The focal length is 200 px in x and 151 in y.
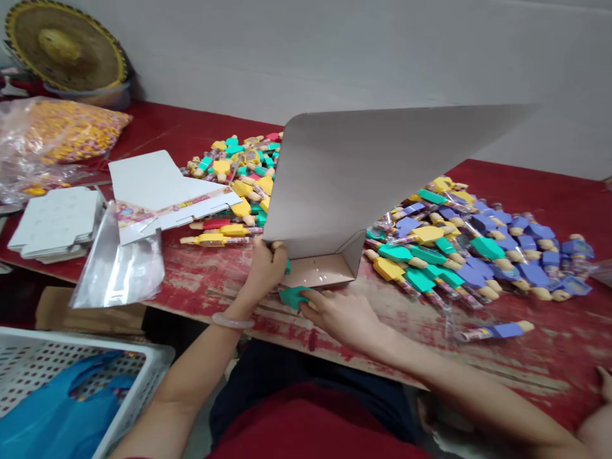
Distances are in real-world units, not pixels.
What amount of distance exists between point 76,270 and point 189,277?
0.283 metres

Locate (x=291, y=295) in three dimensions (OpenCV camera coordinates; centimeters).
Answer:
(-2.7, 15.6, 35.6)

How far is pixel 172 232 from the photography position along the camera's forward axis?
0.522m

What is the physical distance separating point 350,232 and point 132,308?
684mm

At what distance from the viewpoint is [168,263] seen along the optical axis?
1.547 feet

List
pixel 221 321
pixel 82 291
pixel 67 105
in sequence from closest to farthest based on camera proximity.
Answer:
1. pixel 221 321
2. pixel 82 291
3. pixel 67 105

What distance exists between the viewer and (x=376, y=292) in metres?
0.538

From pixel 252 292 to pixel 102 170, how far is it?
83.2 cm

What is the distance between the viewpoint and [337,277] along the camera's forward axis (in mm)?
504

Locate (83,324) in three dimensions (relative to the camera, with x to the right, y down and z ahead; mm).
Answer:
(-692, 394, 530)

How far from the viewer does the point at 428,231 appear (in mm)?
595

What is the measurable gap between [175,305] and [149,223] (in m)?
0.263

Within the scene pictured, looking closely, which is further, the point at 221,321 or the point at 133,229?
the point at 133,229

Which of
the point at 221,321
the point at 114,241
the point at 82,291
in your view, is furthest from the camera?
the point at 114,241

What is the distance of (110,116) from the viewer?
71.0cm

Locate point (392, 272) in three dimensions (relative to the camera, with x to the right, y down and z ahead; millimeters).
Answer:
(217, 147, 556)

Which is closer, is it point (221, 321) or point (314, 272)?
point (221, 321)

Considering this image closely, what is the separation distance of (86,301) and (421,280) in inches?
30.04

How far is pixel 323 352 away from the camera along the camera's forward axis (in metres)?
0.420

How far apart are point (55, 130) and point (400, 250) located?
1277mm

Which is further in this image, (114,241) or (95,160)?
(95,160)

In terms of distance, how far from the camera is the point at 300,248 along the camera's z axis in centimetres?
45.0

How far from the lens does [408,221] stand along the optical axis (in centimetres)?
68.7
